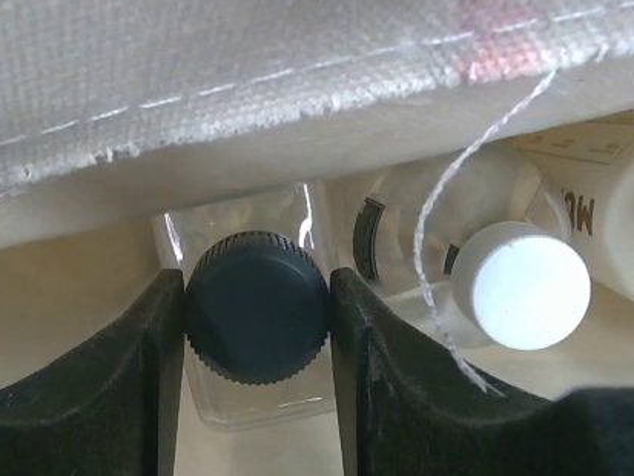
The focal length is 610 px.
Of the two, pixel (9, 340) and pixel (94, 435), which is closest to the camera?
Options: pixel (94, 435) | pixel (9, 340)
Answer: pixel (94, 435)
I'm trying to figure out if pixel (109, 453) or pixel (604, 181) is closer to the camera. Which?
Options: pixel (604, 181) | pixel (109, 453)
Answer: pixel (109, 453)
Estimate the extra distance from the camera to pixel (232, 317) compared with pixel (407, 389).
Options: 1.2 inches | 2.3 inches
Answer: 2.3 inches
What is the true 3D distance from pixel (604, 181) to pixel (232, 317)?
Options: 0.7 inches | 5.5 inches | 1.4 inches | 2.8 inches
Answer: 5.5 inches
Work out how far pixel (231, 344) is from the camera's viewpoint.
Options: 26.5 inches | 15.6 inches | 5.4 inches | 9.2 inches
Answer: 5.4 inches
